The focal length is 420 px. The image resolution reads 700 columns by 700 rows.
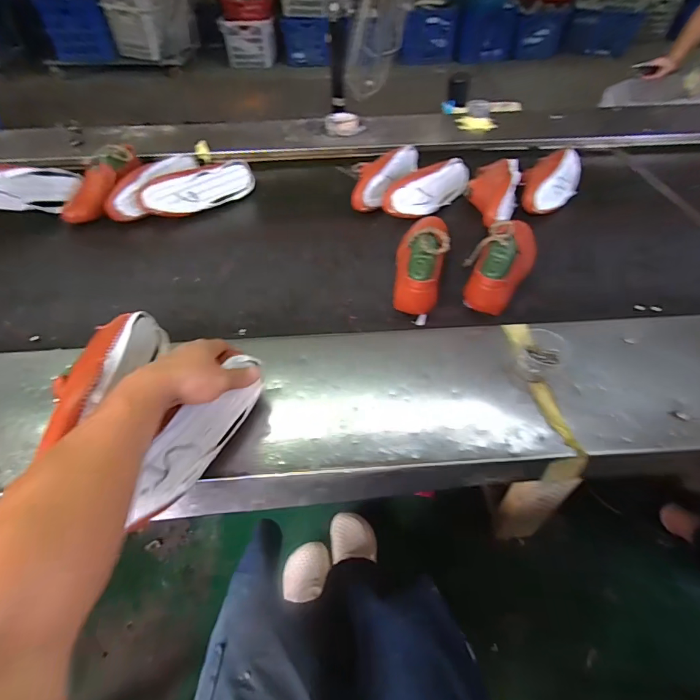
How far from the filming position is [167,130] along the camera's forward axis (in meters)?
1.29

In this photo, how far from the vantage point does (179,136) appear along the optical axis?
128.5 cm

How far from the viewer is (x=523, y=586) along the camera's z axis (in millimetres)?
1002

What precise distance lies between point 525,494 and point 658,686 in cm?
53.8

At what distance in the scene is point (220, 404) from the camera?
473mm

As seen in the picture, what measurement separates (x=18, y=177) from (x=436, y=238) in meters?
0.87

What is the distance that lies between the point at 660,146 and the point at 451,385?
3.526 feet

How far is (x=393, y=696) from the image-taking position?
498 millimetres

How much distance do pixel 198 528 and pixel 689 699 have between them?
1.21 metres

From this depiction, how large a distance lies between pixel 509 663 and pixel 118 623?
89.1 centimetres

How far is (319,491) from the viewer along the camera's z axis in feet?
1.60

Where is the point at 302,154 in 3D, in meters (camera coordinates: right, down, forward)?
(-0.127, -0.525, 1.123)

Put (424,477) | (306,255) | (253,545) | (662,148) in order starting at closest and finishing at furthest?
(424,477) → (253,545) → (306,255) → (662,148)

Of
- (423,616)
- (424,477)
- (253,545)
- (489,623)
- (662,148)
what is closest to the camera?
(424,477)

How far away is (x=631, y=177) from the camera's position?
40.98 inches

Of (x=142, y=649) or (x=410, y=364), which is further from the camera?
(x=142, y=649)

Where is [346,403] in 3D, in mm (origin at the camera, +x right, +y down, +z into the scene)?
(-5, 69, 548)

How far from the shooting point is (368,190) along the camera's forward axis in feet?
2.92

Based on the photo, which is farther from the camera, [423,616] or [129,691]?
[129,691]

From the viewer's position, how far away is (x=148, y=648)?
95.4 cm

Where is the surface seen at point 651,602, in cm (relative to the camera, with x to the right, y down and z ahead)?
(72.2, 60.6, 100.4)

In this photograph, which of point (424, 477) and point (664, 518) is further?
point (664, 518)

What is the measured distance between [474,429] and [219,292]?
50.3 cm
